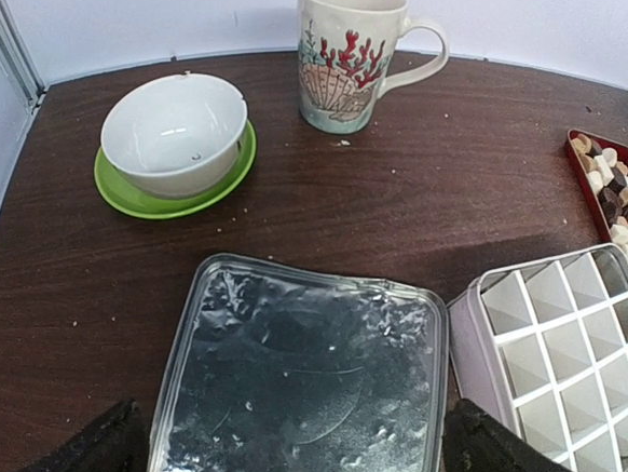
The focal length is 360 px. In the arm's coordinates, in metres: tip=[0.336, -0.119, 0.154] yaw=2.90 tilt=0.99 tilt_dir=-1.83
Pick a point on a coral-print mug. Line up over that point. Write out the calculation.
Coral-print mug: pixel (353, 15)
Where the gripper would land: (286, 435)
Offset right in the picture: about 0.041 m
Offset up in the picture: about 0.254 m
Picture right, in the arm's axes = (cos(yaw), sin(yaw)) = (cos(2.90), sin(2.90)) = (-0.971, 0.239)
Picture up, in the arm's axes = (-sin(yaw), cos(yaw)) = (-0.239, -0.971)
Move = offset right * picture right + offset up * picture up = 0.041 * (-0.971, 0.239) + 0.254 * (-0.239, -0.971) = (-0.101, -0.237) m
Target = tip + move = (0.336, -0.119) + (-0.101, -0.237) = (0.235, -0.356) m
Length of the move = sqrt((-0.101)^2 + (-0.237)^2) = 0.258 m
Lined up already (within 0.02 m)? 0.258 >= 0.02, so no
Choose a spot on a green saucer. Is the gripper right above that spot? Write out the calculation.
Green saucer: pixel (125, 198)
Where the gripper would land: (286, 435)
Offset right in the picture: about -0.139 m
Offset up in the picture: about 0.173 m
Picture right, in the arm's axes = (cos(yaw), sin(yaw)) = (cos(2.90), sin(2.90)) = (-0.971, 0.239)
Picture up, in the arm's axes = (-sin(yaw), cos(yaw)) = (-0.239, -0.971)
Move = offset right * picture right + offset up * picture up = -0.139 * (-0.971, 0.239) + 0.173 * (-0.239, -0.971) = (0.094, -0.201) m
Target = tip + move = (0.336, -0.119) + (0.094, -0.201) = (0.430, -0.320) m
Length of the move = sqrt(0.094^2 + (-0.201)^2) = 0.222 m
Lined up (within 0.02 m)? 0.222 >= 0.02, so no
